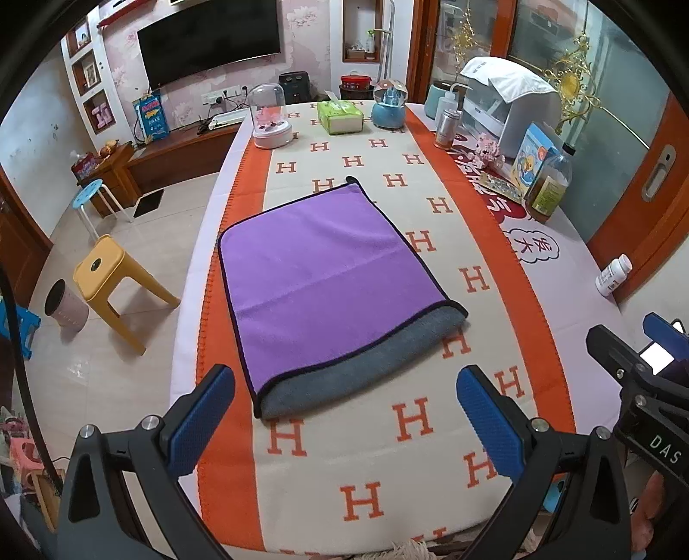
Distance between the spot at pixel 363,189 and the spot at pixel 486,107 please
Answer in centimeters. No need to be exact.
51 cm
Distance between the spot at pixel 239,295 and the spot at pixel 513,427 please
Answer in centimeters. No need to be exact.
36 cm
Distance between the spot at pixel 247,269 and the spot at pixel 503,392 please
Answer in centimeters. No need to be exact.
41 cm
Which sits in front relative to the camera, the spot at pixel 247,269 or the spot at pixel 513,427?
the spot at pixel 513,427
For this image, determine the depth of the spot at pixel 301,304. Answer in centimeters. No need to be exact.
35 cm
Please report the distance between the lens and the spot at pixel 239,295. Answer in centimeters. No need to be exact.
36 cm
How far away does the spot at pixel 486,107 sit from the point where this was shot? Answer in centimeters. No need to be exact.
55 cm
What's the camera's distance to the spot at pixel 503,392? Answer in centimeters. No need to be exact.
29 cm
